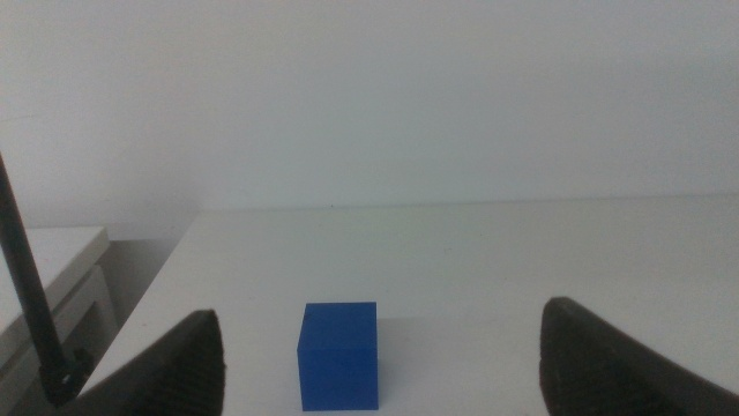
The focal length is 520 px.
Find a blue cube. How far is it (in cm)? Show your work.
Location: (341, 355)
Edges: (298, 357), (377, 355)
Size in pixels = sqrt((377 - 298)^2 + (357 - 355)^2) = 79 px
True size ≈ 4.8 cm
Distance = focal length * true size / size in pixels = 520 * 4.8 / 79 = 31.6 cm
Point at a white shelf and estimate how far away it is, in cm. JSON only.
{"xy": [52, 277], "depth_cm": 53.1}
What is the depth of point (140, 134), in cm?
60.4
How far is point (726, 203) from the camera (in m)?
0.623
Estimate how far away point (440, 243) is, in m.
0.559
